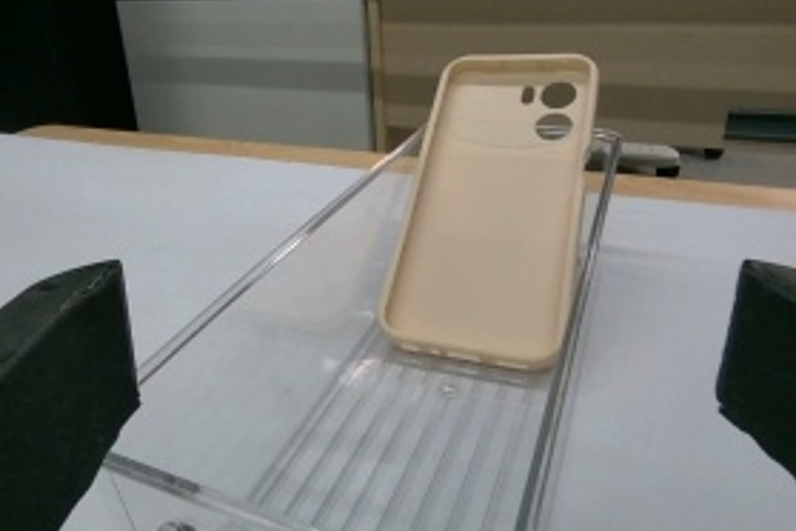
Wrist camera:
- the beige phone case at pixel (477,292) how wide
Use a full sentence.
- A gripper closing on the beige phone case at pixel (477,292) needs an opening of about 0.079 meters.
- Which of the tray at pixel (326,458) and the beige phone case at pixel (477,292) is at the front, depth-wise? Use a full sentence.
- The tray at pixel (326,458) and the beige phone case at pixel (477,292) differ in depth, and the closer of them is the tray.
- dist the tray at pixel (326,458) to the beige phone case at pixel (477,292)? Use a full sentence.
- Taking depth into account, the tray at pixel (326,458) and the beige phone case at pixel (477,292) are 0.098 meters apart.
